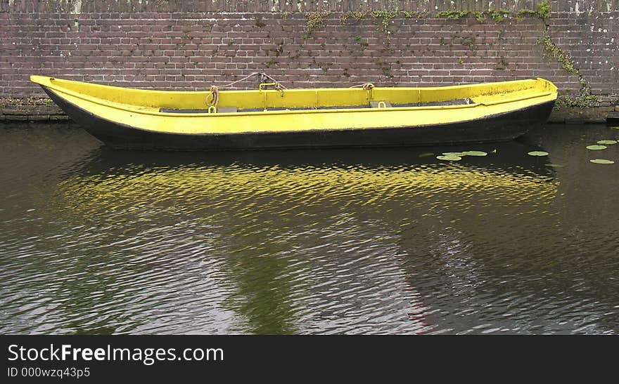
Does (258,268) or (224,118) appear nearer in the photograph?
(258,268)

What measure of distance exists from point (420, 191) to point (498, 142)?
2.92m

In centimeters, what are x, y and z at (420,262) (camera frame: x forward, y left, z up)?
(909, -104, -65)

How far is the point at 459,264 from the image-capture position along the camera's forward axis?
9.04 metres

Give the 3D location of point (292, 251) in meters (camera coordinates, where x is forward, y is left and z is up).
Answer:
(9.35, 0.16, -0.57)

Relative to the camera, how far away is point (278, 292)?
8.37 metres

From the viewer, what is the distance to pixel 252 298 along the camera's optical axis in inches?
325

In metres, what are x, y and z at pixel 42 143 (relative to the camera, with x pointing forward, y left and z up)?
(14.01, 3.82, 0.69)

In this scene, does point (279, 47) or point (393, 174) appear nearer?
point (393, 174)

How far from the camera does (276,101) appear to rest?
1446cm

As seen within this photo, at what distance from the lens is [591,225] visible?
397 inches

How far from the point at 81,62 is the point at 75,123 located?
974mm

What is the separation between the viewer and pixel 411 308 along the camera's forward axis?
7984 mm

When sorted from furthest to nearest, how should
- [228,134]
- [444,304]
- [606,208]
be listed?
1. [228,134]
2. [606,208]
3. [444,304]

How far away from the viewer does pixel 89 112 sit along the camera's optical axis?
43.0 feet

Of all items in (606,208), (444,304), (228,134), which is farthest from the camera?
(228,134)

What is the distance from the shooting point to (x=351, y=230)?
32.8 feet

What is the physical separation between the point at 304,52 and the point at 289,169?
3.34 metres

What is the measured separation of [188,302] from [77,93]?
617cm

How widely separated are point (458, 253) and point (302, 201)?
7.46 feet

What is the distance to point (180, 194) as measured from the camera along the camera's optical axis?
1133 centimetres

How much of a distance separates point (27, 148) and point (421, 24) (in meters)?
6.20
